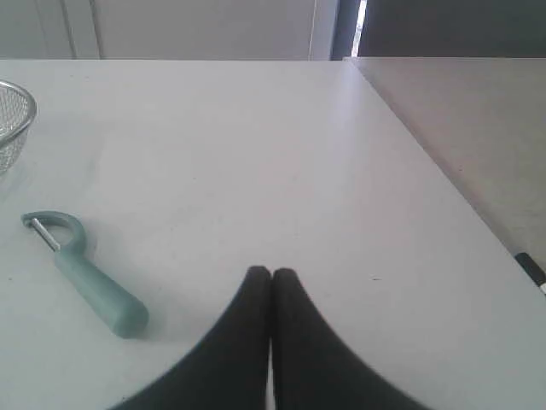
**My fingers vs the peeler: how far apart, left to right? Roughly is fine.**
137 mm left, more or less.

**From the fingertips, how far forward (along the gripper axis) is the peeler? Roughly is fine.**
170 mm or so.

